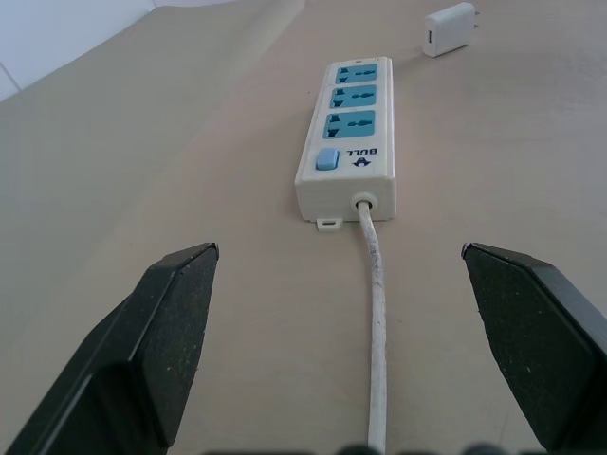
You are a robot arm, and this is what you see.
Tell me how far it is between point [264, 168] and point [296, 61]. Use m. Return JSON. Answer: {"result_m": 0.210}
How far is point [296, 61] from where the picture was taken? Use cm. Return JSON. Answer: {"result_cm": 43.1}
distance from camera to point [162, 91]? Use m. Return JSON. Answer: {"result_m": 0.439}
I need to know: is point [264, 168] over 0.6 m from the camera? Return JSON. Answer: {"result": false}
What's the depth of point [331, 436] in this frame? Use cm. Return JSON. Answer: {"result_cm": 13.9}
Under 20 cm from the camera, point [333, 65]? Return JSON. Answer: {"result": false}
